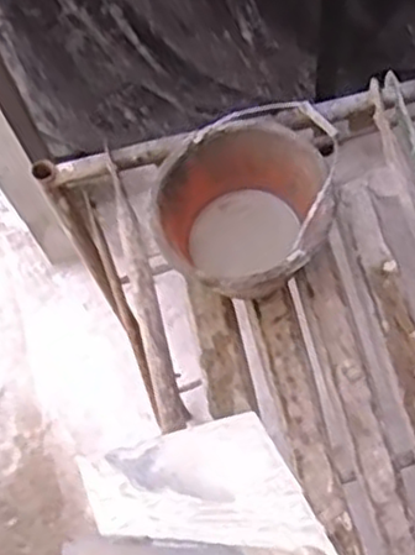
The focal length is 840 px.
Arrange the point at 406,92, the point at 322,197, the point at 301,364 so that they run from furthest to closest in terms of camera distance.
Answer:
the point at 406,92
the point at 301,364
the point at 322,197

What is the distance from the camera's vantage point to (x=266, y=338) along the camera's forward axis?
1.40 metres

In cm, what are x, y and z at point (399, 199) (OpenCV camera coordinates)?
(34.2, -13.9, 147.7)

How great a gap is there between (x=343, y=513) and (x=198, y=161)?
1.958ft

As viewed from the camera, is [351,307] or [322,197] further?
[351,307]

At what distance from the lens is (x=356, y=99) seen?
5.101 ft

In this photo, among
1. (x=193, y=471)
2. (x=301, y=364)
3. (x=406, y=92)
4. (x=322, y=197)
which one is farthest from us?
(x=406, y=92)

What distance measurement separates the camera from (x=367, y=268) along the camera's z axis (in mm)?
1432

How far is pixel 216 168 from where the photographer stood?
1.35 m

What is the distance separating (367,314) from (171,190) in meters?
0.39

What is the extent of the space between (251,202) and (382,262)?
255 millimetres

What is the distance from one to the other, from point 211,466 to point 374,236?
107.9cm

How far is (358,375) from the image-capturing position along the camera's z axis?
1.35 metres

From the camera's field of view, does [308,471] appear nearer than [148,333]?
Yes

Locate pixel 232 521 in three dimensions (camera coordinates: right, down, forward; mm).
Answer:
(12, 116, 394)

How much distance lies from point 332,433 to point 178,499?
948 mm

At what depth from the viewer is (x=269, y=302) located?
56.33 inches

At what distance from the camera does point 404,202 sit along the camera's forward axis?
1.48 metres

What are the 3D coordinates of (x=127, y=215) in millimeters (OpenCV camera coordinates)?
(-139, -108, 1500)

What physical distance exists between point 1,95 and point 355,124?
139.3 cm

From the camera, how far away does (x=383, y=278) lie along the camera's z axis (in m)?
1.42

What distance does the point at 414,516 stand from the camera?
1246 mm

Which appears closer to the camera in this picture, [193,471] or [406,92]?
[193,471]
